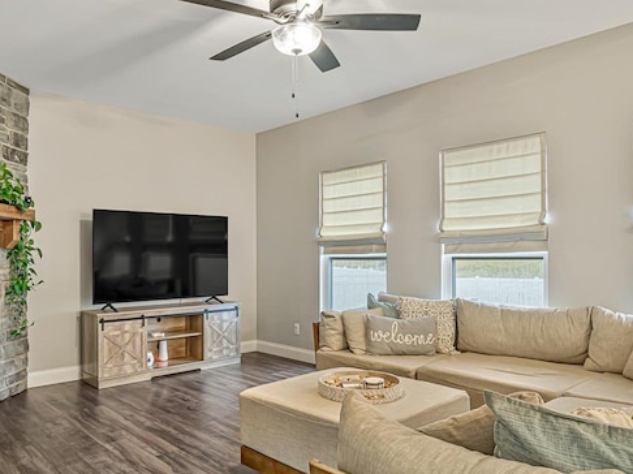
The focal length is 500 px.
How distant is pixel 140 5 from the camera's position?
317 centimetres

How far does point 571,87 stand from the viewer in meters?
3.99

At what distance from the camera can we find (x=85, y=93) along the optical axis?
4781 mm

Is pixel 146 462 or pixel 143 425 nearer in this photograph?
pixel 146 462

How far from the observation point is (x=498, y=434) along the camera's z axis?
1167 millimetres

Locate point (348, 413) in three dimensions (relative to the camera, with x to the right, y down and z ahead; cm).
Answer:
(8, 47, 131)

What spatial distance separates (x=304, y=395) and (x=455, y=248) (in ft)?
7.83

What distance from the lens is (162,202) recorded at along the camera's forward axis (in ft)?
18.4

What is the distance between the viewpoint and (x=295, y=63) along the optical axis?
4202 millimetres

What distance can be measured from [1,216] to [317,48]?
283 centimetres

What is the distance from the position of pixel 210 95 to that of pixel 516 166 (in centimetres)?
292

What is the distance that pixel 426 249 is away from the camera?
15.6 ft

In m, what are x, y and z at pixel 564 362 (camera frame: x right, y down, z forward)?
(1.73, 0.88, 3.58)

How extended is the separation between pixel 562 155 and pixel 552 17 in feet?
3.37

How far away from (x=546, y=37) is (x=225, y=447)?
374 centimetres

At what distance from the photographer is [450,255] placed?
467 cm

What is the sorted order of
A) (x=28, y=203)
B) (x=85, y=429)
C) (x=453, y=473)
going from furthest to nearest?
1. (x=28, y=203)
2. (x=85, y=429)
3. (x=453, y=473)

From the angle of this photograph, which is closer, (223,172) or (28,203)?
(28,203)

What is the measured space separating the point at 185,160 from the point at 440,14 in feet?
11.3

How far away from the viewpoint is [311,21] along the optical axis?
281 centimetres

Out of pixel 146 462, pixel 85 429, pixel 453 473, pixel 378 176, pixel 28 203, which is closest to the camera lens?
pixel 453 473

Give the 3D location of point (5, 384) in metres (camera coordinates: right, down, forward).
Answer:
(-2.72, 1.29, 4.14)

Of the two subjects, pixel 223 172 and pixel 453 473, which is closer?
pixel 453 473
